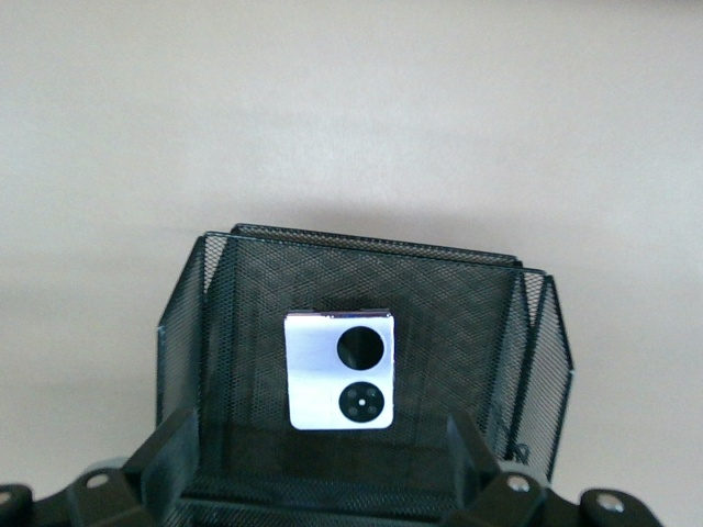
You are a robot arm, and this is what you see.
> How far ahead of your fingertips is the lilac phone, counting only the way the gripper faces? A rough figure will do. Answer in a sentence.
Moving straight along its axis, the tool tip reaches the level of the lilac phone after 13 cm.
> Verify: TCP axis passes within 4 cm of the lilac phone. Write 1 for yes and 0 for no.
1
